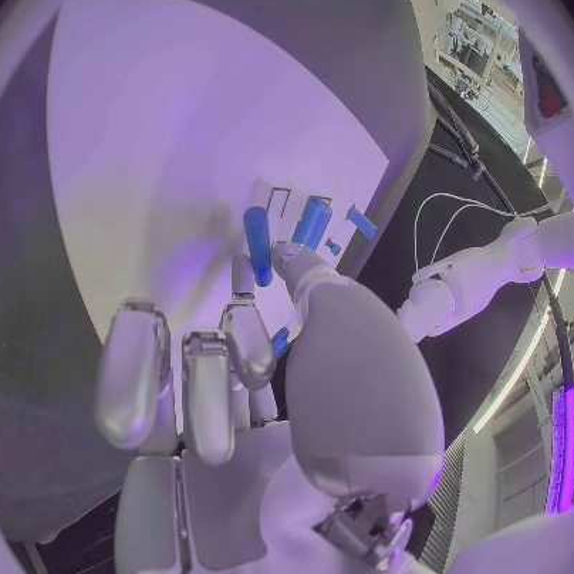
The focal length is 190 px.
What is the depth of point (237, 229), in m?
0.128
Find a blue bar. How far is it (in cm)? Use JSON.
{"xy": [314, 220], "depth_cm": 14.8}
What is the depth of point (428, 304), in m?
0.279
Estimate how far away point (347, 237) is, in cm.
32.1
